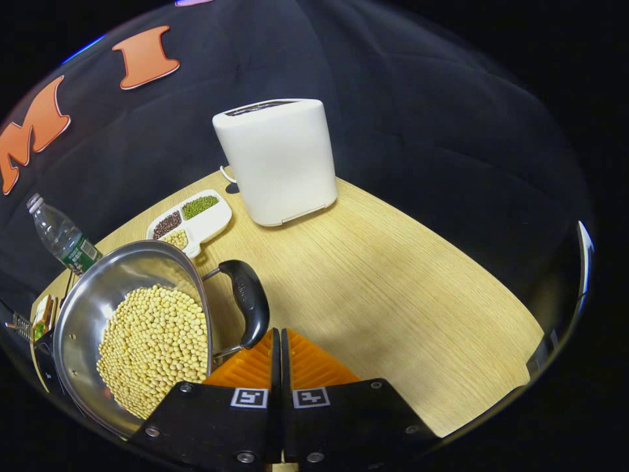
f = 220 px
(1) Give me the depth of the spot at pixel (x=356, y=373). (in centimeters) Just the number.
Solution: 12.5
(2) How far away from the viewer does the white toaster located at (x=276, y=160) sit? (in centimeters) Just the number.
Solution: 19.2
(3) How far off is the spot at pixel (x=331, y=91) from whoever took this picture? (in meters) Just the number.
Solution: 0.504
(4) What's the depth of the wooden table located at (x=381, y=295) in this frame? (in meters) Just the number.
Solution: 0.175
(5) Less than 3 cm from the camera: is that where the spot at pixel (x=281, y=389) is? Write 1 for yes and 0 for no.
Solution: 0
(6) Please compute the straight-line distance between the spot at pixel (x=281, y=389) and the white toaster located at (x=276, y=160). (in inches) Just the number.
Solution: 8.1
